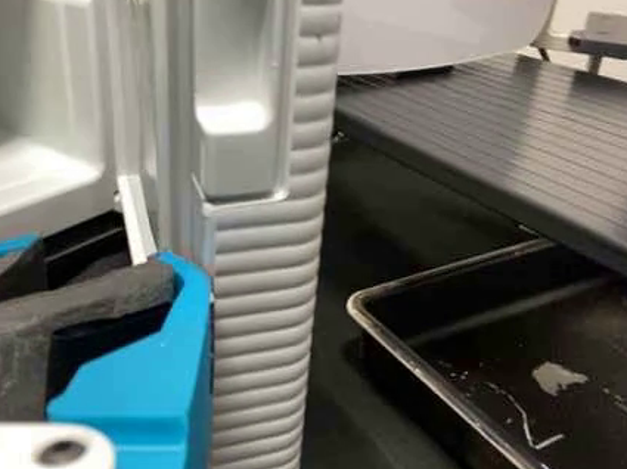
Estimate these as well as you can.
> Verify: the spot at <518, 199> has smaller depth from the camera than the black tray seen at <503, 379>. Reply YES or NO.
YES
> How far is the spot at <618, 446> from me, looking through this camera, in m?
Close to 0.424 metres.
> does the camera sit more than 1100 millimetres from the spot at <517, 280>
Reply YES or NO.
NO
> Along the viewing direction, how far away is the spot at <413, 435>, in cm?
41.3 centimetres.
